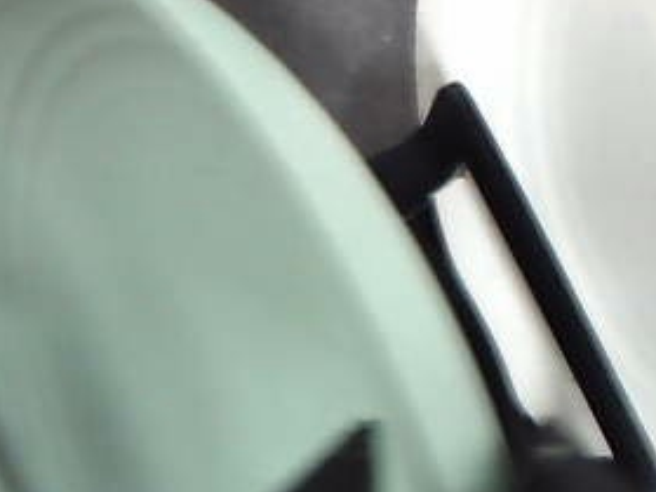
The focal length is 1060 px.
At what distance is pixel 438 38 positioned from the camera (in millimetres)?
249

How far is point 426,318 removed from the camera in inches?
5.09

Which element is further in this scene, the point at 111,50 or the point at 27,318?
the point at 27,318

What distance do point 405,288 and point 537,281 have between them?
99mm

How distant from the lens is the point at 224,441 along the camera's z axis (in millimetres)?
214

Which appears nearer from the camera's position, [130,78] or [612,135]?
[130,78]

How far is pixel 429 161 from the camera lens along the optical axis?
0.769 ft

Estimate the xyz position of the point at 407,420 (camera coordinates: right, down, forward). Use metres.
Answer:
(0.009, 0.021, 0.126)

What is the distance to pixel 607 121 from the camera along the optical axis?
240mm

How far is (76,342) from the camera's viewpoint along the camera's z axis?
24.6 cm

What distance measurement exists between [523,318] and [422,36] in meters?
0.071

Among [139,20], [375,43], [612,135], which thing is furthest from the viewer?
[375,43]

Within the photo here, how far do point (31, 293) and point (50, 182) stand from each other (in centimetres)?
3.2

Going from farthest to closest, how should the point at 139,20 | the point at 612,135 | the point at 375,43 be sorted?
the point at 375,43, the point at 612,135, the point at 139,20

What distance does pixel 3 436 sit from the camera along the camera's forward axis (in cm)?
26.6

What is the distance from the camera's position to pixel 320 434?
0.182m

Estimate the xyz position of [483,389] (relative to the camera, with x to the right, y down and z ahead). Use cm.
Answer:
(1.9, 1.8, 13.3)

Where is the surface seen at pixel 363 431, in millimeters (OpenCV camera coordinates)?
(4, 22, 126)

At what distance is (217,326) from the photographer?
206 millimetres

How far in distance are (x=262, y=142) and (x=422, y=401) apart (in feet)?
0.119

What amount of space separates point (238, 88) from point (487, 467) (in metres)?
0.055

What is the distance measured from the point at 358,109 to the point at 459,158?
0.321 ft

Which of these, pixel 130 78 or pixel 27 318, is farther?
pixel 27 318
